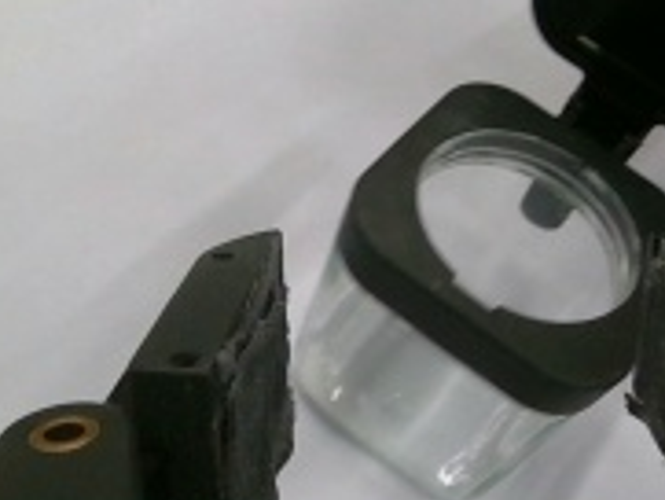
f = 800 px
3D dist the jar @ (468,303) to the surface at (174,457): 10.1 centimetres
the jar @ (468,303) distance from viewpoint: 16.7 centimetres
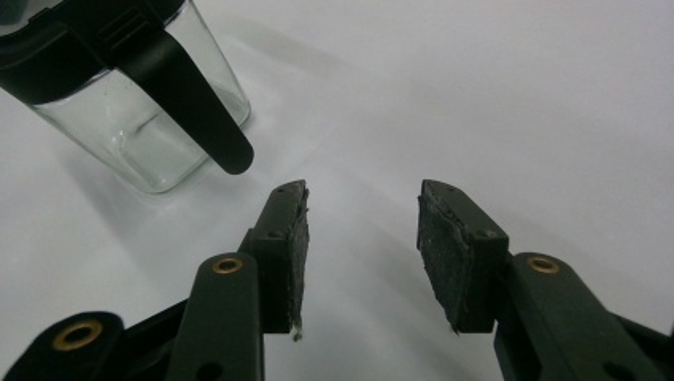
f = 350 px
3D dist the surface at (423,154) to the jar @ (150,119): 11.5 centimetres
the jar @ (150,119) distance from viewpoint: 13.7 centimetres
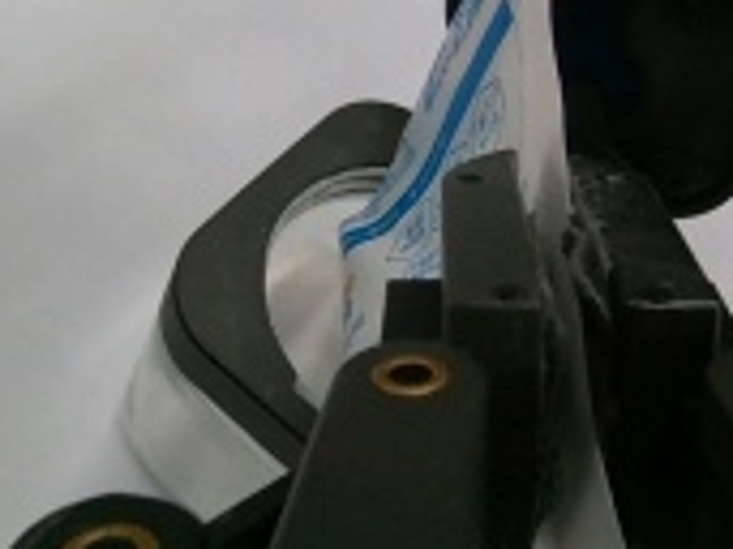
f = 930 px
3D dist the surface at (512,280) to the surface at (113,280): 18.2 centimetres
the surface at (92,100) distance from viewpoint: 27.1 centimetres
